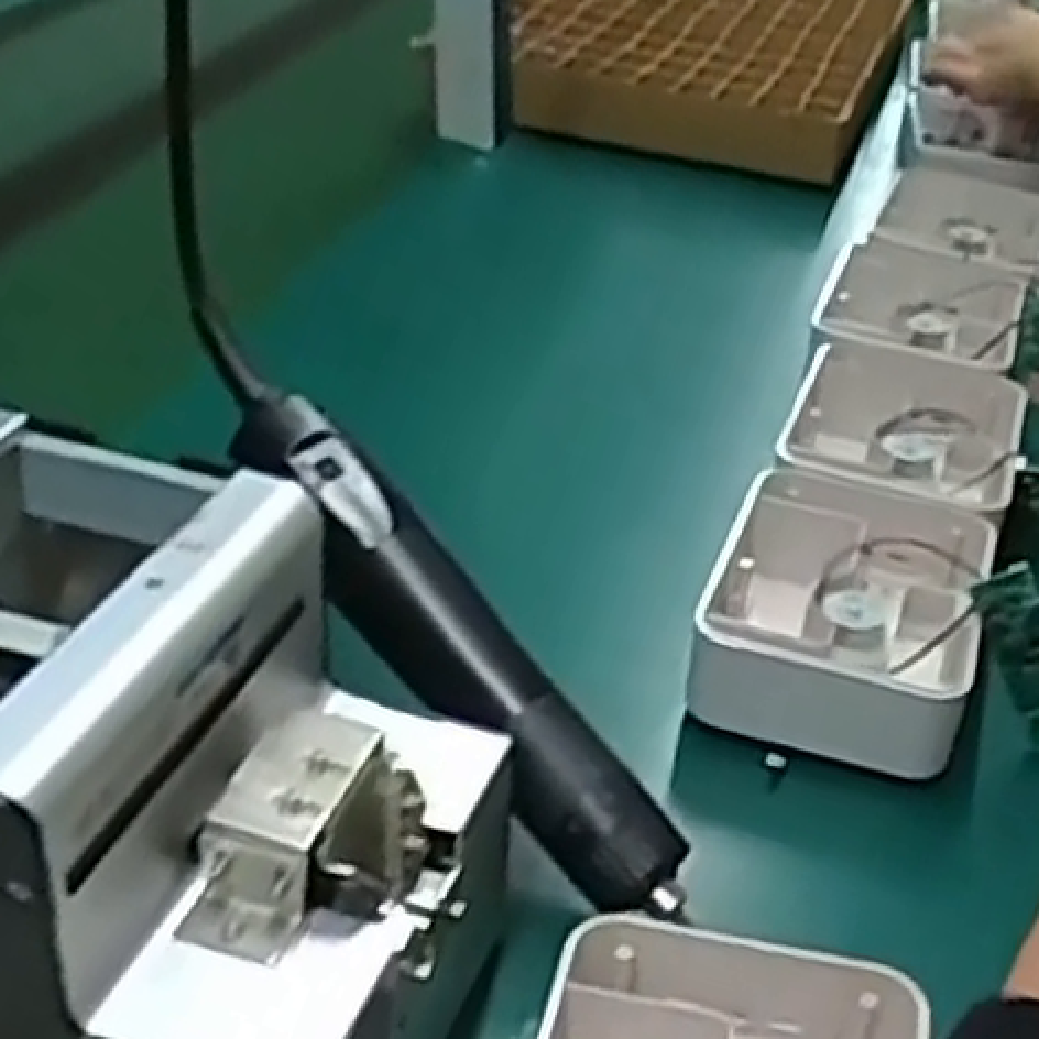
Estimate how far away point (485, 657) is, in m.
0.464
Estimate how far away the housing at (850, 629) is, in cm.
58.2
